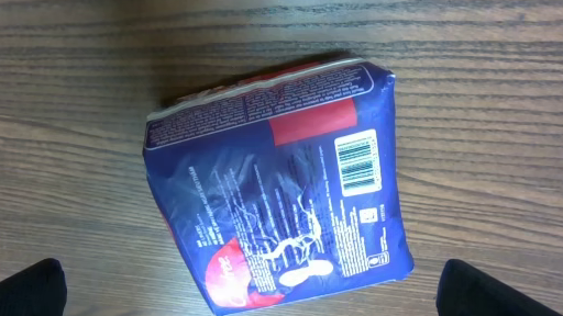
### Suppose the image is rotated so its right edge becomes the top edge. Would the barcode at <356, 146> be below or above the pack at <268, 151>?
above

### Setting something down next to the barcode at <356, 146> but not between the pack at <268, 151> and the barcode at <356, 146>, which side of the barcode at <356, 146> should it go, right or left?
right

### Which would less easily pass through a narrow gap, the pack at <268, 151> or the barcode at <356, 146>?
the pack

